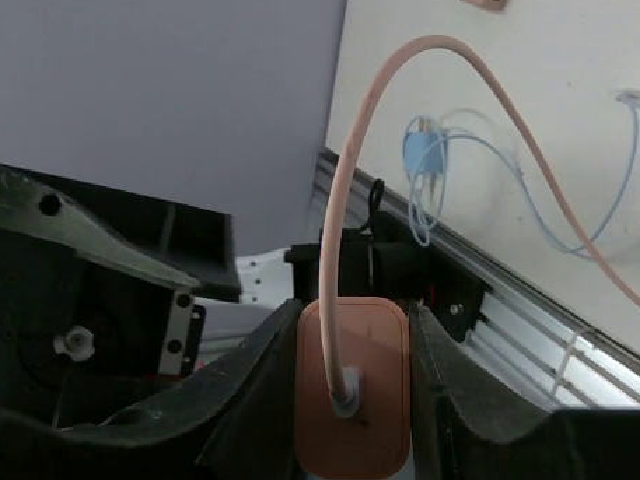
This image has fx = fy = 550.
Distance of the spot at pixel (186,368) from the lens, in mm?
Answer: Roughly 248 mm from the viewpoint.
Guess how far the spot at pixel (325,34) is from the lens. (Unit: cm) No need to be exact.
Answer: 76 cm from the camera.
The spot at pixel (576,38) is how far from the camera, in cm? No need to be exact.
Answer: It's roughly 41 cm from the lens.
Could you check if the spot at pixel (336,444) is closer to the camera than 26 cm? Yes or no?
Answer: yes
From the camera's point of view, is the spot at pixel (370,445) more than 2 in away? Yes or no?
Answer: yes
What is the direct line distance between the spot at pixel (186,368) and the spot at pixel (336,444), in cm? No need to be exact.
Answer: 14 cm
